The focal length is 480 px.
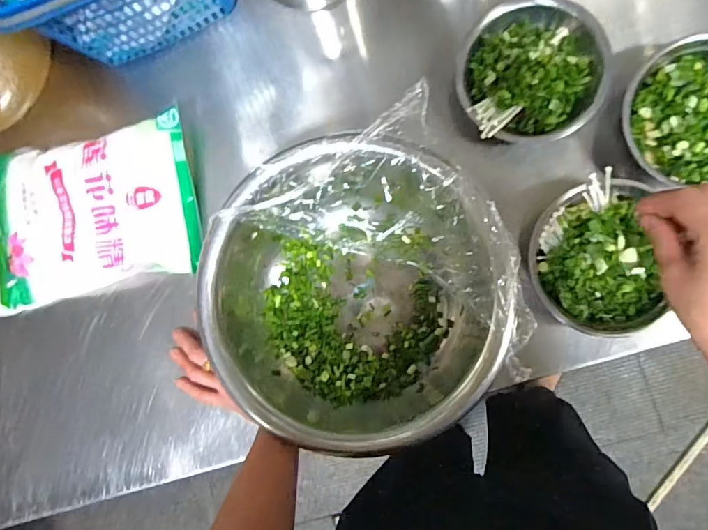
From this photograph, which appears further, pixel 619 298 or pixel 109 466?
pixel 109 466

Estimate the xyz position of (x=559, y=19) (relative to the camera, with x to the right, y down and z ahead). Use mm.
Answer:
(210, -249, 510)

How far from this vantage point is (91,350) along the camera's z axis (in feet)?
1.904

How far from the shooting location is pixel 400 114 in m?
0.448

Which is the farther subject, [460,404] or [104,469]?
[104,469]

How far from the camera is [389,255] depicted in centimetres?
52.8

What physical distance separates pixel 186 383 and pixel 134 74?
1.259ft

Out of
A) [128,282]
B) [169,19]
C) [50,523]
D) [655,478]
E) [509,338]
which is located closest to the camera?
[509,338]

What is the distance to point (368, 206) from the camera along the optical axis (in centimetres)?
53.0

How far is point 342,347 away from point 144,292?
0.812 feet

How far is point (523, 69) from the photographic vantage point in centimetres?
48.4

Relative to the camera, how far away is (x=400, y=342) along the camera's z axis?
517mm

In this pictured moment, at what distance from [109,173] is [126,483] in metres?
0.358

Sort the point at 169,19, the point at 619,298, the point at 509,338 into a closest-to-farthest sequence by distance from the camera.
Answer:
the point at 509,338
the point at 619,298
the point at 169,19

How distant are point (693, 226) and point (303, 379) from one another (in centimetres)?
36.7

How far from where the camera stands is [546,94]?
48.7 cm

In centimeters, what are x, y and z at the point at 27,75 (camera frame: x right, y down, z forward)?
(-39.5, -22.8, 60.2)

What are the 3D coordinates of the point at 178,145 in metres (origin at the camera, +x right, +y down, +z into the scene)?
(-0.194, -0.131, 0.545)

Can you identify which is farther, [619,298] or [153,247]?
[153,247]

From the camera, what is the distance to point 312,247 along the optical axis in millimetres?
537

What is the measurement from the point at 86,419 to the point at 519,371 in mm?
504

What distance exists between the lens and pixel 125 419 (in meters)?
0.568

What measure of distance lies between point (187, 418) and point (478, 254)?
14.92 inches
